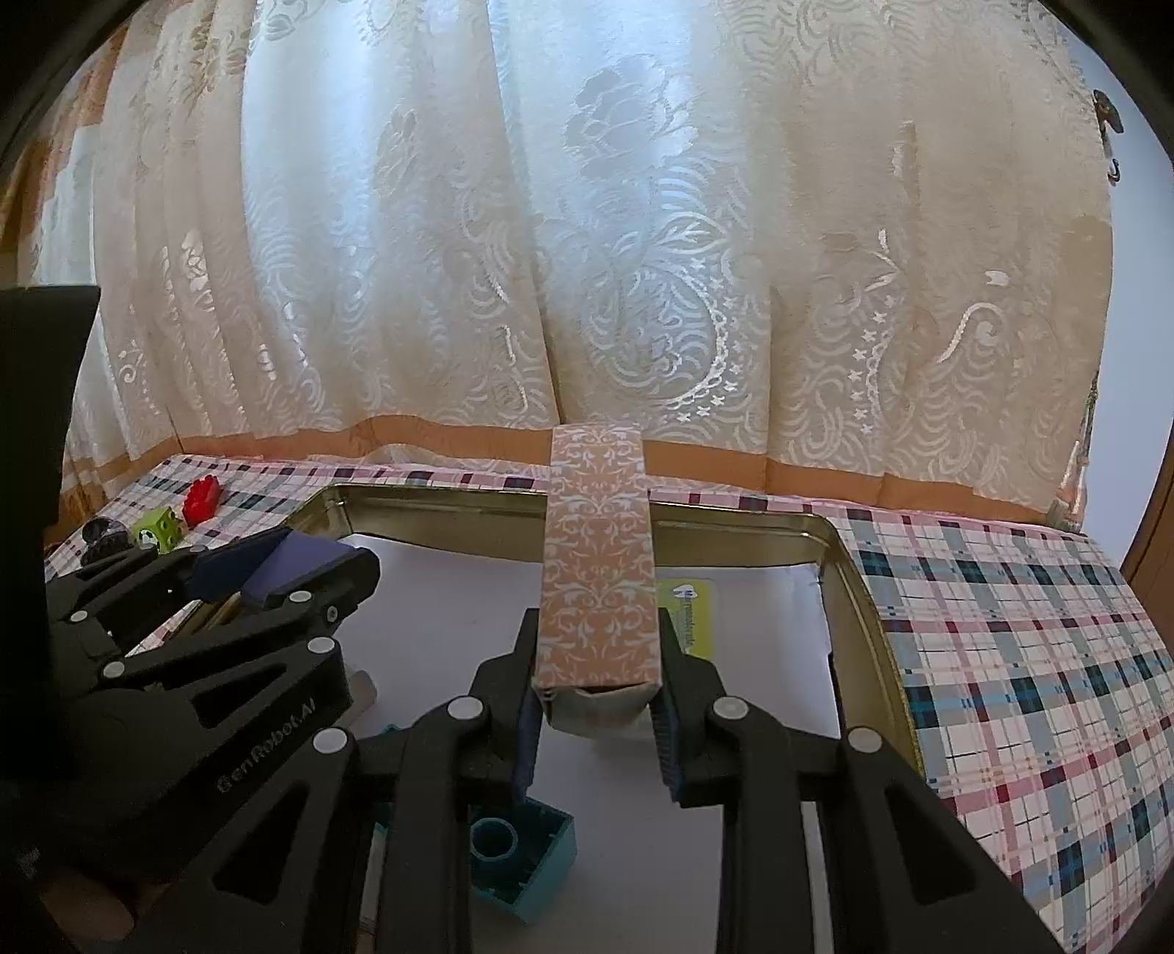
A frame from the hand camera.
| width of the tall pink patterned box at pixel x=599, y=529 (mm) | 25 |
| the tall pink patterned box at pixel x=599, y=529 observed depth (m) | 0.107 |
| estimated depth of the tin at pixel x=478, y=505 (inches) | 9.4 |
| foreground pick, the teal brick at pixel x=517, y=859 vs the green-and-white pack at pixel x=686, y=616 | teal brick |
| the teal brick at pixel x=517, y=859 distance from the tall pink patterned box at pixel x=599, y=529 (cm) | 8.8 |
